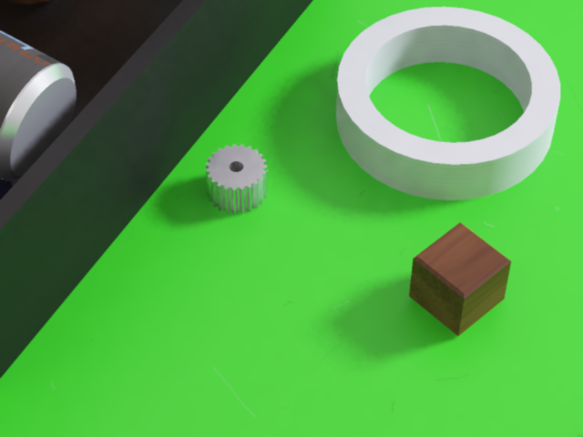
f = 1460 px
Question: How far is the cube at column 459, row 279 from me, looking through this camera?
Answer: Looks like 59.0 cm.

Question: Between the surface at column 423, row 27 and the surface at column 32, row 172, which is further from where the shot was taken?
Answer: The surface at column 423, row 27 is farther.

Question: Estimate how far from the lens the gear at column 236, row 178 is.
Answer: 64.0 cm or so.

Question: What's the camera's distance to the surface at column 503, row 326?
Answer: 60.9 cm, roughly.

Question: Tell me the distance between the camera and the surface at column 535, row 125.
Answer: Depth: 65.1 cm.

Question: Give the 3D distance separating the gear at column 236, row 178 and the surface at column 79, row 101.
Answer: ~9.8 cm

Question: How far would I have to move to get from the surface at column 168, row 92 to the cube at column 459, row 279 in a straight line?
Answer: Just about 14.9 cm.

